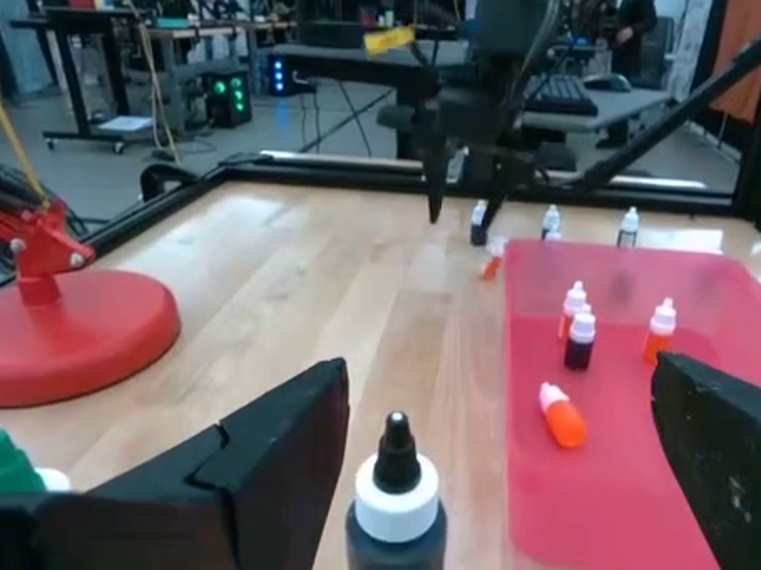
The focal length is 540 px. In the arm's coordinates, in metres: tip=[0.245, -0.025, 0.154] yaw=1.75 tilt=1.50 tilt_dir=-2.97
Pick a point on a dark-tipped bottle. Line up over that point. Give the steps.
Dark-tipped bottle: pixel (393, 495)
Where the gripper would land: below the picture
Gap right in the picture: about -0.021 m
Gap up in the picture: about 0.038 m
Picture right, in the arm's axes = (cos(yaw), sin(yaw)) = (cos(1.75), sin(1.75)) = (-0.178, 0.984)
Picture up, in the arm's axes = (-sin(yaw), cos(yaw)) = (-0.984, -0.178)
Move = gap right * picture right + gap up * picture up = -0.021 * (-0.178, 0.984) + 0.038 * (-0.984, -0.178) = (-0.034, -0.027) m
Target = tip + move = (0.245, -0.025) + (-0.034, -0.027) = (0.211, -0.052) m
Length of the move = sqrt((-0.034)^2 + (-0.027)^2) = 0.043 m
Lined up before the move (within 0.02 m)? 0.043 >= 0.02, so no
